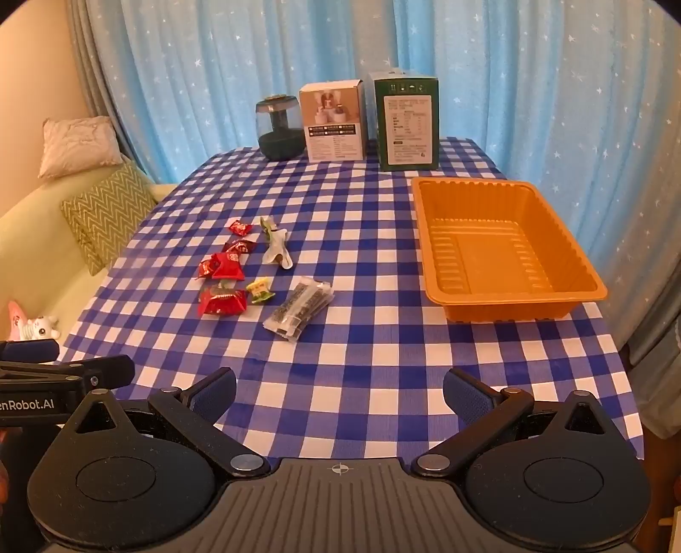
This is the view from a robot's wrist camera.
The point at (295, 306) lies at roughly 36 cm from the camera.
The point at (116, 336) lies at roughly 38 cm from the camera.
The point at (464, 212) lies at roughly 48 cm from the camera.
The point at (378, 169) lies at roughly 65 cm from the camera.
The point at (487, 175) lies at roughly 59 cm from the camera.
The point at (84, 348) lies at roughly 37 cm from the camera.
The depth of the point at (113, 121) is 112 cm.
